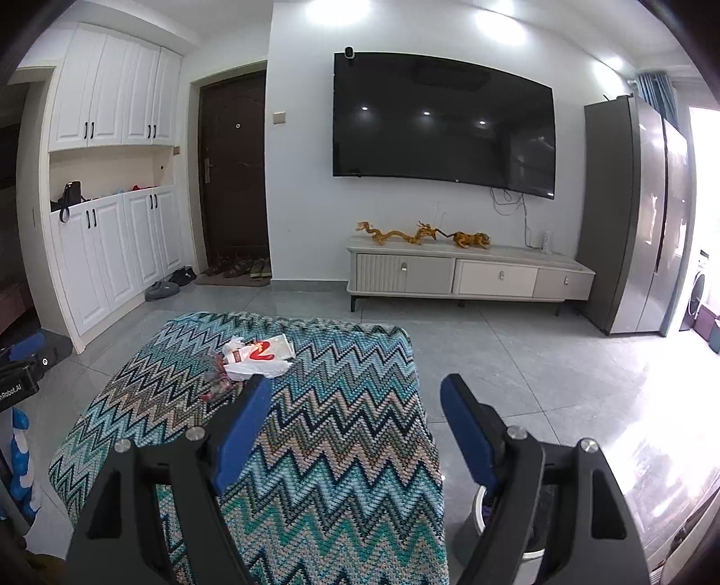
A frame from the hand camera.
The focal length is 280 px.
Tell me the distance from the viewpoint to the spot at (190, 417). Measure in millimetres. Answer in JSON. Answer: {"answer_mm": 352}
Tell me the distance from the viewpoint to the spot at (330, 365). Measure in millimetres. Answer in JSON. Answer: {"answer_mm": 494}
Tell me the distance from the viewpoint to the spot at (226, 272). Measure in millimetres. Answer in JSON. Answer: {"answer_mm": 2295}
